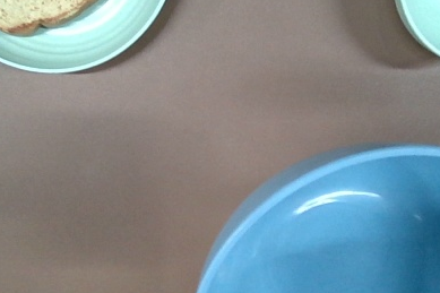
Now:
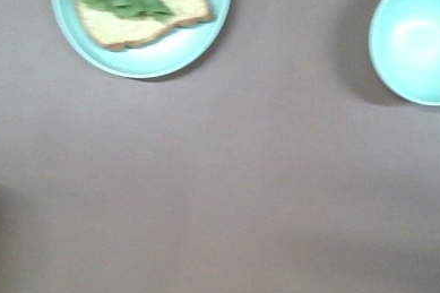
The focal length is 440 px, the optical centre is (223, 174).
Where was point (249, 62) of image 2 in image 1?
[220, 30]
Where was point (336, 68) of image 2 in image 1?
[342, 24]
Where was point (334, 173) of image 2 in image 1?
hidden
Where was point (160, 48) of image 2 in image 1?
[90, 24]
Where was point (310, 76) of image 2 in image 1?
[307, 39]
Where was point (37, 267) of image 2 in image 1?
out of view
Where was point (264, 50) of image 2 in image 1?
[239, 9]
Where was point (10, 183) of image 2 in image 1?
out of view
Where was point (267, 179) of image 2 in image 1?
[263, 185]
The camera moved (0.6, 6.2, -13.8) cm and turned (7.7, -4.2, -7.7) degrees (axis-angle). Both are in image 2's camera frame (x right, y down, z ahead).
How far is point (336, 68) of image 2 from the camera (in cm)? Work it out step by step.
Same point in image 1: (342, 24)
Lens distortion: small
Corrected for the turn = (342, 24) rotated by (-7.7, 4.2, 7.7) degrees = (388, 104)
Parallax in x = 388 − 336 = 52 px
Pixels from centre = 388 − 223 = 165 px
Depth = (focal length × move right − pixels from centre × move ahead) ÷ parallax = (440 × 0.6 − 165 × (-13.8)) ÷ 52 = (264 − (-2277)) ÷ 52 = 2541 ÷ 52 = 48.9 cm
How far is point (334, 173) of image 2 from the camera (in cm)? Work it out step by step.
Same point in image 1: hidden, so can't triangulate
Depth ≈ 51.0 cm
